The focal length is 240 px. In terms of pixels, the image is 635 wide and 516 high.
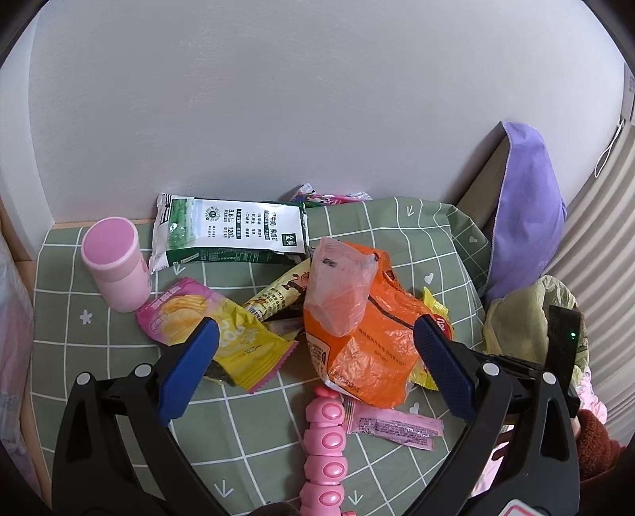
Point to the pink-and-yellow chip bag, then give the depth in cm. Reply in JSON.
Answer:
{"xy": [248, 344], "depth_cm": 14.0}

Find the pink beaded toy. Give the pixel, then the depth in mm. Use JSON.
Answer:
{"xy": [324, 453], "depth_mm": 136}

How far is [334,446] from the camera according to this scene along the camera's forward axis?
0.14 metres

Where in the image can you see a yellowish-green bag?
[528, 318]

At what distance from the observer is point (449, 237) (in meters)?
0.33

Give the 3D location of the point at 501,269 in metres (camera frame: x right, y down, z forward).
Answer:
(0.337, 0.025, 0.348)

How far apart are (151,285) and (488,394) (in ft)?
0.79

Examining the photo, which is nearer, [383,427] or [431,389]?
[383,427]

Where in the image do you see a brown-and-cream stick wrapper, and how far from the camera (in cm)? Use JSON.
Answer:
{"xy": [278, 294], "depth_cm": 18.8}

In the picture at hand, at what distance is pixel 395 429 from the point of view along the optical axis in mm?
164

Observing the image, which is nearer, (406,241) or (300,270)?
(300,270)

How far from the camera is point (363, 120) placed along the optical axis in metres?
0.22

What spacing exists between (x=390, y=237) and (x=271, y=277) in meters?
0.15

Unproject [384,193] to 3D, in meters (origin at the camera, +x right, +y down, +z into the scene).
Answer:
(0.096, -0.086, 0.323)

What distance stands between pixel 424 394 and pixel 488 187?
33.4cm

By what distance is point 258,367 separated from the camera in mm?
129

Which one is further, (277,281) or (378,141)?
(378,141)

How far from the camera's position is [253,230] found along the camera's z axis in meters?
0.22

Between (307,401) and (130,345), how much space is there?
0.507 ft

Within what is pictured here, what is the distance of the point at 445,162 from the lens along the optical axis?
30.9 cm

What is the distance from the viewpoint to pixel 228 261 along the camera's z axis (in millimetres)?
229

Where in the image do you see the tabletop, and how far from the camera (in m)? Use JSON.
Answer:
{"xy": [119, 357], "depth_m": 0.136}

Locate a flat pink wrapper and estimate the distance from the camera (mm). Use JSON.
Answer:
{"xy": [397, 427], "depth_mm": 165}
